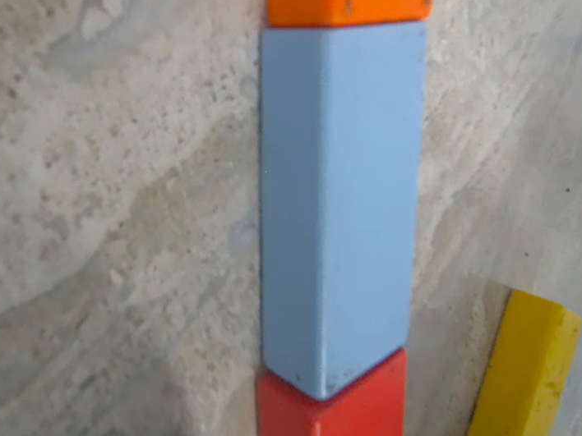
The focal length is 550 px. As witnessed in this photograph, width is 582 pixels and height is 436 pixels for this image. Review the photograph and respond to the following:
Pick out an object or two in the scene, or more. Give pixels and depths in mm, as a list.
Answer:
- yellow block (520, 404): 195 mm

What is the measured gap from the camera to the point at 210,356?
0.331 feet

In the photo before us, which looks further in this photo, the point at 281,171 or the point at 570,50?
the point at 570,50

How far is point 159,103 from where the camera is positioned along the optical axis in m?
0.08

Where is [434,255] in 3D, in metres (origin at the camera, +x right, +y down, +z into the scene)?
(0.036, 0.008, 0.157)

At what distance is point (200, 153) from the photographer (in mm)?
88

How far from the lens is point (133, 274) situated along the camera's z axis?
84mm

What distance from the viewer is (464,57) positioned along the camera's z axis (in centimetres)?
14.6

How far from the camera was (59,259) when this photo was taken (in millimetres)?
73

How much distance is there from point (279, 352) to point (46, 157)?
5.7cm

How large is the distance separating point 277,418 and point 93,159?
0.06m

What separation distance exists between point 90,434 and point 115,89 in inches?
1.97

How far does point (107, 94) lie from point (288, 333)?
0.174 ft

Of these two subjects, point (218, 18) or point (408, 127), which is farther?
point (408, 127)

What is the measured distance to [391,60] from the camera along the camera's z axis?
0.314ft

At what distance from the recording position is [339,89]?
3.44 inches

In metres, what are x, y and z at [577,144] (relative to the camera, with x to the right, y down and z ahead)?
(0.101, -0.027, 0.222)
